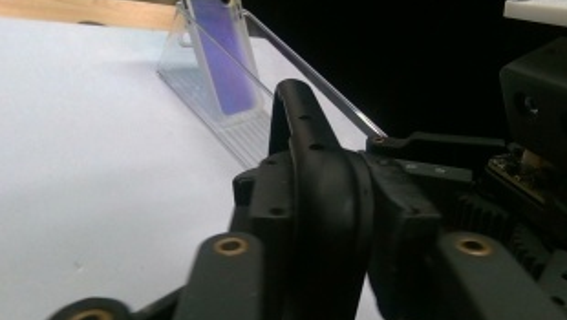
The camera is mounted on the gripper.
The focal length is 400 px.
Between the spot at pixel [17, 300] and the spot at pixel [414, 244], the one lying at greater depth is the spot at pixel [17, 300].
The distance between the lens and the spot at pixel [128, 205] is 0.267 meters.
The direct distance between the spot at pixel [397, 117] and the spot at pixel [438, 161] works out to 1.044 meters.
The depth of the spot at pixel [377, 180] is 0.090 meters.
